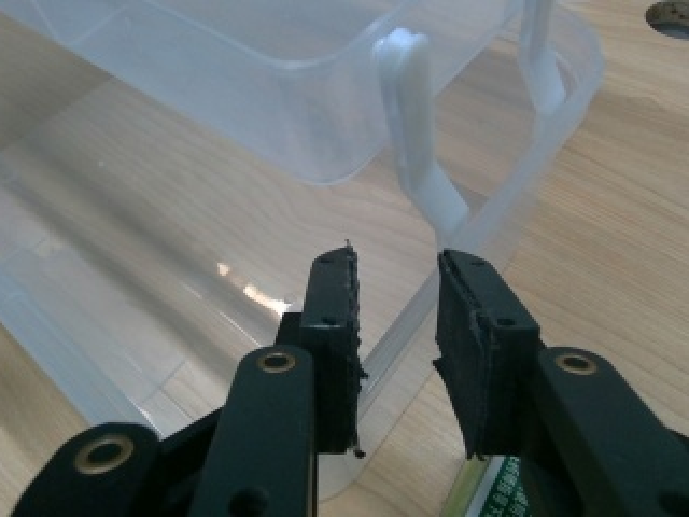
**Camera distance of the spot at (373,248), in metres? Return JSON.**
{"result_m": 0.239}

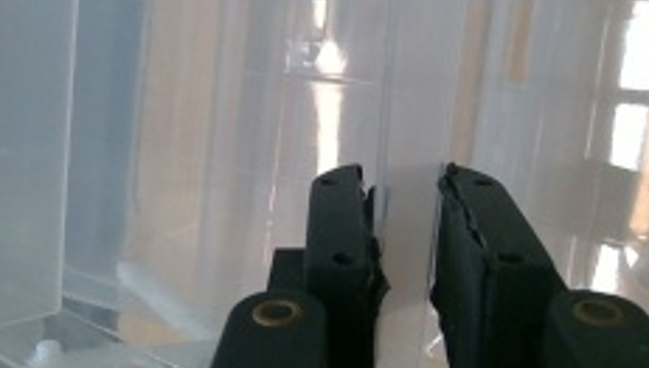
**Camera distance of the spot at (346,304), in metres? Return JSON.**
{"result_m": 0.082}

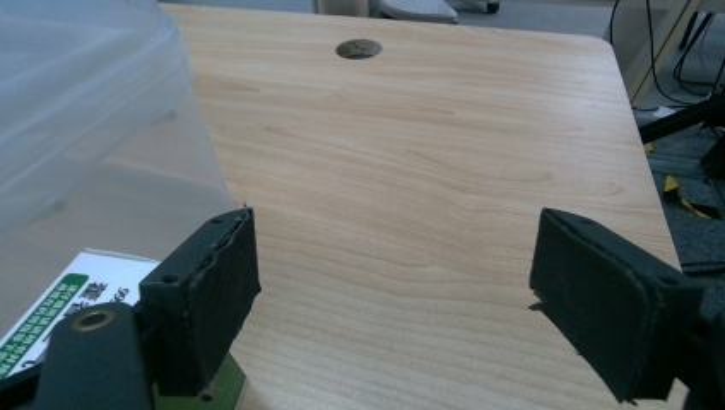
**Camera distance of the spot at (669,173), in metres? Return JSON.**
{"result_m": 1.080}

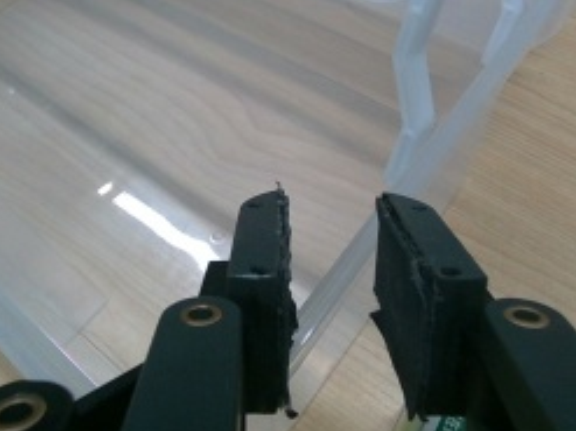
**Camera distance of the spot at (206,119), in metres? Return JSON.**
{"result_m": 0.265}

